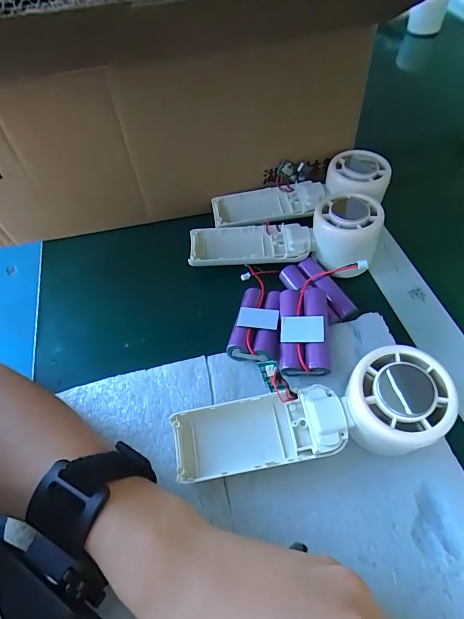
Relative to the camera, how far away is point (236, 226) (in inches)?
13.88

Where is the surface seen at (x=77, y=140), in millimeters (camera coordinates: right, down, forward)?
(-123, -134, 300)

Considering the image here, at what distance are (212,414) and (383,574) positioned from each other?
0.129 m

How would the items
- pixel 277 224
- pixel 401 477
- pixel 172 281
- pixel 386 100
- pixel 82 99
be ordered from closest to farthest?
1. pixel 401 477
2. pixel 82 99
3. pixel 277 224
4. pixel 172 281
5. pixel 386 100

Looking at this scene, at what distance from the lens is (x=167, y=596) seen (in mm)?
149

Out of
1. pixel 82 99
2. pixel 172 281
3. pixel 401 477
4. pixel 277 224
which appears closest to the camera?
pixel 401 477

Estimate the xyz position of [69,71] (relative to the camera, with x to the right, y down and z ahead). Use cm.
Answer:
(-10.6, -15.5, 24.5)

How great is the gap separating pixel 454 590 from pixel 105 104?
0.379 metres

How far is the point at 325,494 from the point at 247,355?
0.103 metres

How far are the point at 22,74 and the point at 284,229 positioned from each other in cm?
22.4

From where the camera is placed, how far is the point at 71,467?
0.185m

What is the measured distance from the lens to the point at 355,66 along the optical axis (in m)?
0.301

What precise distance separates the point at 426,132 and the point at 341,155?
0.751 meters

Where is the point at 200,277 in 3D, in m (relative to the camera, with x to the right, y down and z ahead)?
(-0.032, -0.033, 0.386)

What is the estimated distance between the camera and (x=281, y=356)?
0.271 m

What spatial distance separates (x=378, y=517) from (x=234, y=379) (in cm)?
12.3

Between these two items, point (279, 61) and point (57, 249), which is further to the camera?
point (57, 249)

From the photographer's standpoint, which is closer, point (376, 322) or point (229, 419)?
point (229, 419)

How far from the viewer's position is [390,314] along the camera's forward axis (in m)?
0.327

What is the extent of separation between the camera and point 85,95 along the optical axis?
26.8 cm

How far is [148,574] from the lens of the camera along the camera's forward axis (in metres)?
0.154

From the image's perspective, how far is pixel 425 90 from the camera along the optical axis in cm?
82.0

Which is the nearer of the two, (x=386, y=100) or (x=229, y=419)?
(x=229, y=419)
